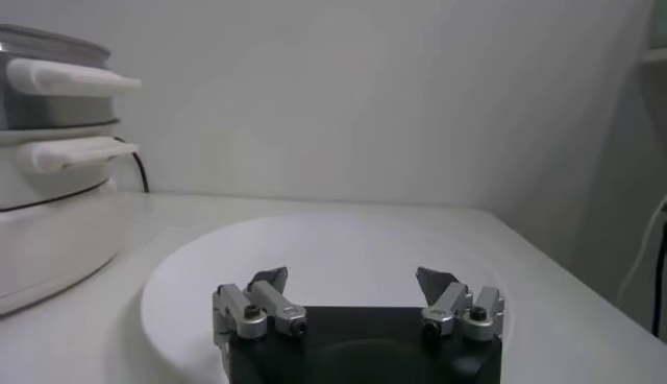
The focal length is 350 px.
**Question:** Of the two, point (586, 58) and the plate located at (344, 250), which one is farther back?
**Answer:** point (586, 58)

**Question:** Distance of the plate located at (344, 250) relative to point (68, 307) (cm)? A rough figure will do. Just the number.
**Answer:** 26

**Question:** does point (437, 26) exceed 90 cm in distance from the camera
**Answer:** no

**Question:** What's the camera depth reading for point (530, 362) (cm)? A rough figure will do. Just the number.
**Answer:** 25

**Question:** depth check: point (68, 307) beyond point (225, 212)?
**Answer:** no

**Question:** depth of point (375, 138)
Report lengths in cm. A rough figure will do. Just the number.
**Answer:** 60

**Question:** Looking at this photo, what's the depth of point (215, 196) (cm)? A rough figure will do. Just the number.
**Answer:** 63

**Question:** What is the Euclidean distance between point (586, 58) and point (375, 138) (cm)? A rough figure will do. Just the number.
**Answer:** 36

